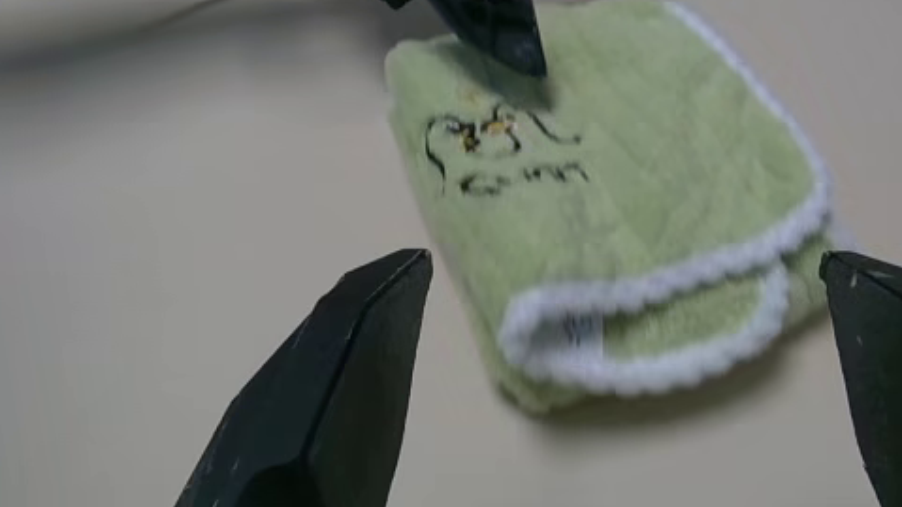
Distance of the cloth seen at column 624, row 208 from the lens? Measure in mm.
It's 257 millimeters away.
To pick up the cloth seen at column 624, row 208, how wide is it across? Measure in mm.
I'd put it at 143 millimeters.
